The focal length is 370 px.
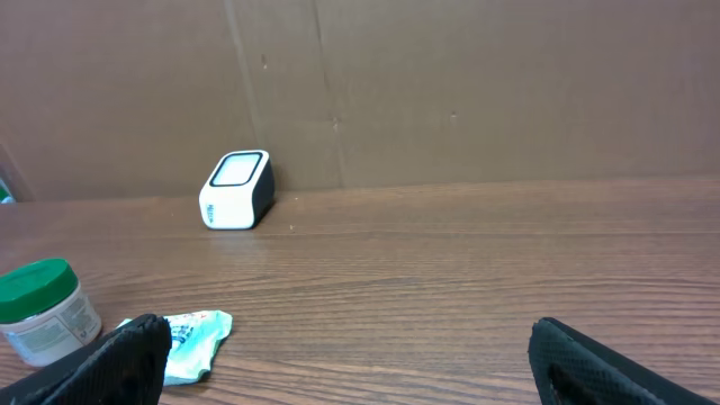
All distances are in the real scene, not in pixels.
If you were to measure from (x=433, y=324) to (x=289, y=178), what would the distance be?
1.401ft

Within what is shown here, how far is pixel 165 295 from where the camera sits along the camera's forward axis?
17.20 inches

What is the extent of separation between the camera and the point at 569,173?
1.910ft

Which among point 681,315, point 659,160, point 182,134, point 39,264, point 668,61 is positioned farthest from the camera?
point 182,134

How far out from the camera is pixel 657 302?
1.087 feet

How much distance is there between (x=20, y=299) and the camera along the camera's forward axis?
0.32 metres

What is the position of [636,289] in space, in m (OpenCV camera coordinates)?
(0.270, 0.086, 0.349)

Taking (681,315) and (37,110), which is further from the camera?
(37,110)

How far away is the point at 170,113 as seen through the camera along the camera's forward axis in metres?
0.68

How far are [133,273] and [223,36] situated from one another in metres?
0.39

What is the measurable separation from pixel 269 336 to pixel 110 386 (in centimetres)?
30.0

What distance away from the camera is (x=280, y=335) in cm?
35.4

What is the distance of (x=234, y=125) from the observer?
2.170 feet

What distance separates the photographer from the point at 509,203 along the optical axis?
0.54m

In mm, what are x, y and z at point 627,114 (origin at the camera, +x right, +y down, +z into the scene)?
(396, -127, 529)

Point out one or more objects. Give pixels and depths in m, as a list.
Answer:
- cardboard wall [451,91]: 0.564 m

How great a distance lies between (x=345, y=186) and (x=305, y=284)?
0.28 metres

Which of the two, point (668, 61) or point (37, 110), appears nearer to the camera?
point (668, 61)
